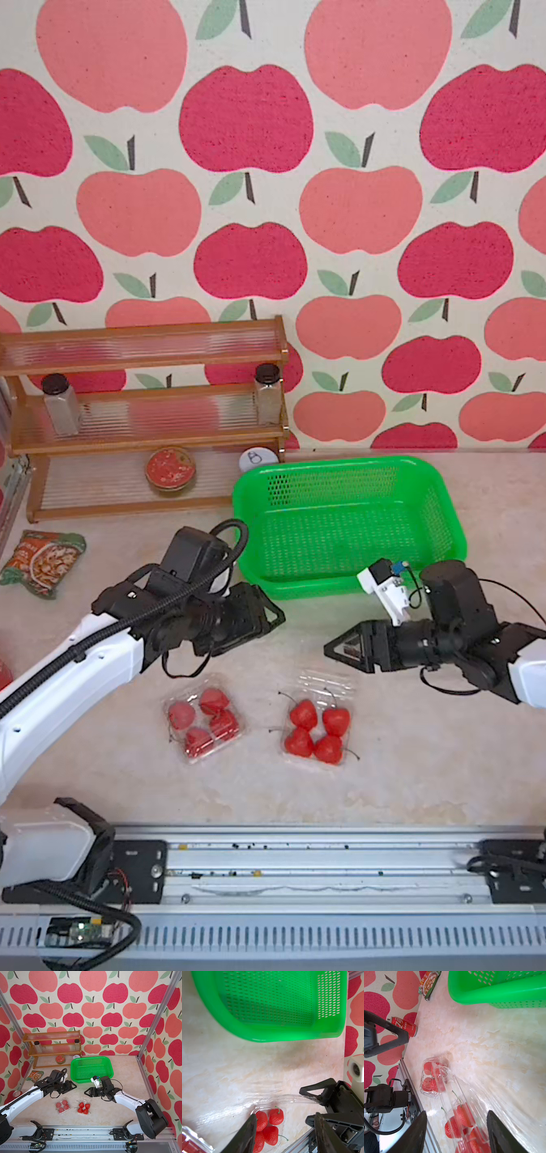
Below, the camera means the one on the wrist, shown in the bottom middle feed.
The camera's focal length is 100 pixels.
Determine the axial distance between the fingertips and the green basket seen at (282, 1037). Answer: 10 centimeters.
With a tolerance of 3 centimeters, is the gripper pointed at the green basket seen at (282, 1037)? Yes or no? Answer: No.
